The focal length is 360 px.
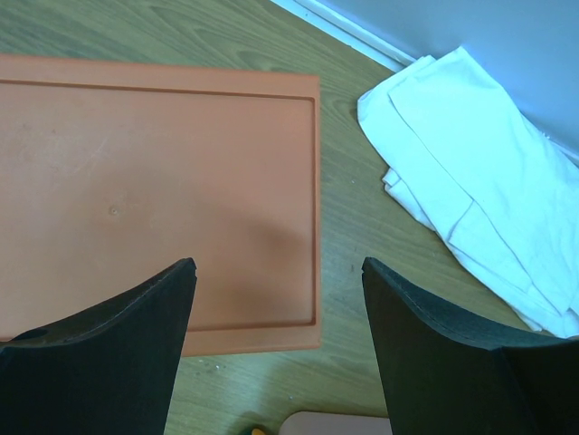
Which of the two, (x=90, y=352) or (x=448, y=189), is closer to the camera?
(x=90, y=352)

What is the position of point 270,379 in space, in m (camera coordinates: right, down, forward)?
(-0.021, 0.158, 0.350)

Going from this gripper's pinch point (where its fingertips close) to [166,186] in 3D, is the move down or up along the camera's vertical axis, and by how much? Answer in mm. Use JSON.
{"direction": "up", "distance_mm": 38}

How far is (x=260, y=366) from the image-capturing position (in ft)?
1.143

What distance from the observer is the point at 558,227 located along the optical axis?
0.382m

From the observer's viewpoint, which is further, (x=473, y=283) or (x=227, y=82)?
(x=473, y=283)

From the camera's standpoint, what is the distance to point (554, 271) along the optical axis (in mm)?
380

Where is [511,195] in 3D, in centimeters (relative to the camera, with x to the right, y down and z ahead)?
(23.3, -2.6, 37.4)

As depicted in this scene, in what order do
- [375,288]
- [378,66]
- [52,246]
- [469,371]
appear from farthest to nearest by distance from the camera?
1. [378,66]
2. [52,246]
3. [375,288]
4. [469,371]

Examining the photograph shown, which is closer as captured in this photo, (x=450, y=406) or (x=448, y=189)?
(x=450, y=406)

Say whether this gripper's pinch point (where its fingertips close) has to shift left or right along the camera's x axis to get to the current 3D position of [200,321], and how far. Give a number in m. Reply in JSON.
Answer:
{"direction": "left", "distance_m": 0.045}

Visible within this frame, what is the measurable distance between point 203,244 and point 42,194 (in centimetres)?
8.8

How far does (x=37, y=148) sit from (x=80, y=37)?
19.8 cm

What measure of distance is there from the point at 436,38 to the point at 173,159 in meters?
0.302

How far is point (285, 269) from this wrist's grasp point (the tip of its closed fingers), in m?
0.059

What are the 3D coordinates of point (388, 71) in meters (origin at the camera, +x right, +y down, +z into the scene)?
(0.103, -0.158, 0.377)

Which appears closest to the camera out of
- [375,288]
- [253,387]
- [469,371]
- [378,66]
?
[469,371]

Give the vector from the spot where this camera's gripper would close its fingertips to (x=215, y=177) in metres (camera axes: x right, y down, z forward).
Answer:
(-0.037, -0.043, 0.052)

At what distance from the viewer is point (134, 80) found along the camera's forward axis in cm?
19.1

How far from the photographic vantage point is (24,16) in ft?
1.033

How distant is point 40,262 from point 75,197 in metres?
0.039

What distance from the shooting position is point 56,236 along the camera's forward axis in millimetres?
187

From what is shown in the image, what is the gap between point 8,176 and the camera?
0.599 feet

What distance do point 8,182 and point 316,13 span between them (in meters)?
0.318

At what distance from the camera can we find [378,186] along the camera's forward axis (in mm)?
372

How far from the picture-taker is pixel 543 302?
38.0 cm

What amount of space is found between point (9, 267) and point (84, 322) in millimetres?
139
